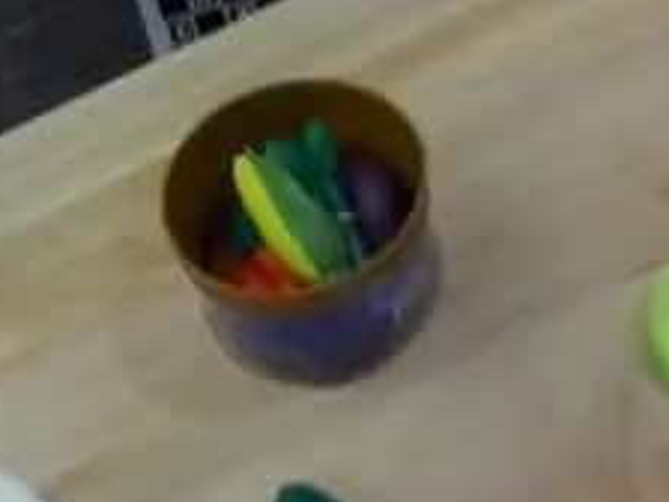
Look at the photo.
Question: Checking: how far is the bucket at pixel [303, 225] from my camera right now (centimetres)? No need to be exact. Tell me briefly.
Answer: 54 cm, roughly.

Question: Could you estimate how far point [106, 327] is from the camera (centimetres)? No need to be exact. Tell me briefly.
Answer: Approximately 65 cm.

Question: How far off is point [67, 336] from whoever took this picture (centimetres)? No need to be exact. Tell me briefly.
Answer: Estimated at 65 cm.

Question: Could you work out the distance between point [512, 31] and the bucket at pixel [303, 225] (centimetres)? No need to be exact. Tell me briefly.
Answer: Roughly 27 cm.

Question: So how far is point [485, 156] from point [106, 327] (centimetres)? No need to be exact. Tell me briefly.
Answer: They're about 25 cm apart.

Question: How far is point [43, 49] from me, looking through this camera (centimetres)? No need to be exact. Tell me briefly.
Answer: About 225 cm from the camera.

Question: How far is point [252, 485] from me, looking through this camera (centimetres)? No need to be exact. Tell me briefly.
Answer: Maybe 57 cm.

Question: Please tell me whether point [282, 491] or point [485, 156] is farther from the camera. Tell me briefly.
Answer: That would be point [485, 156].

